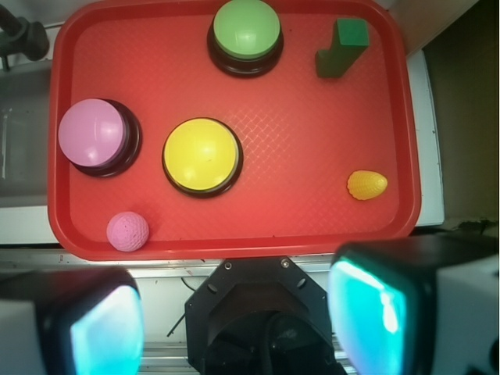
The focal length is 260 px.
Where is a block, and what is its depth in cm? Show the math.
Pixel: (342, 49)
Edge pixels: (325, 78), (361, 19)
Size in the image = sqrt((361 - 325)^2 + (78 - 19)^2) = 69 px
True size: about 6.9 cm
Depth = focal length * true size / size in the image = 260 * 6.9 / 69 = 26.0 cm
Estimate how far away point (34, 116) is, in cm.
29.1
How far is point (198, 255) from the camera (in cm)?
27.5
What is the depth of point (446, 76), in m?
0.281
